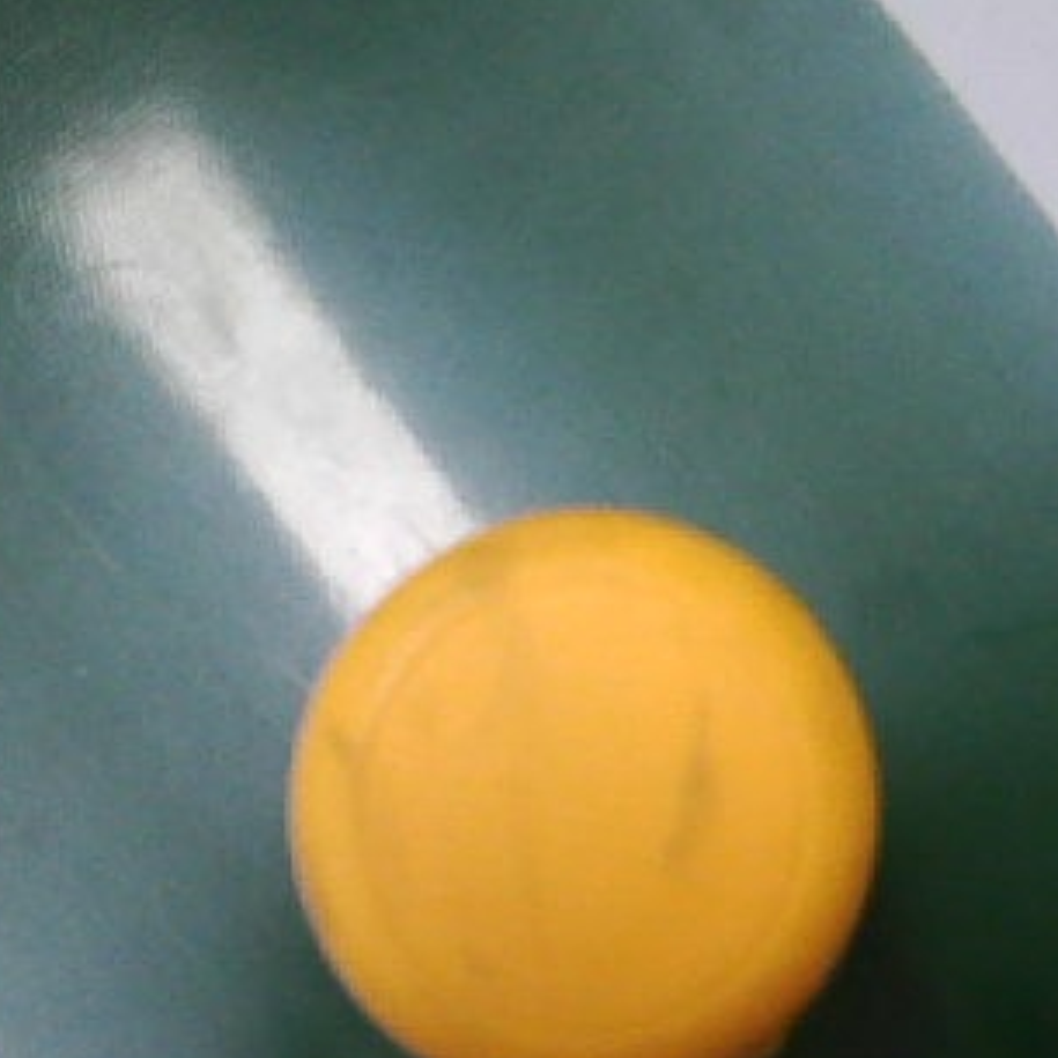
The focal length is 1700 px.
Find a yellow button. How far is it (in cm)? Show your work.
Position in the image: (587, 764)
Opposite edges: (293, 808), (875, 808)
Span in the image = 875 - 293 = 582 px
Physical span: about 4.0 cm
Depth = focal length * physical span / span in the image = 1700 * 4.0 / 582 = 11.7 cm
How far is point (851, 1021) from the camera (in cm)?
17.9
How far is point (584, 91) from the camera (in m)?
0.187
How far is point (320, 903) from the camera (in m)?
0.116
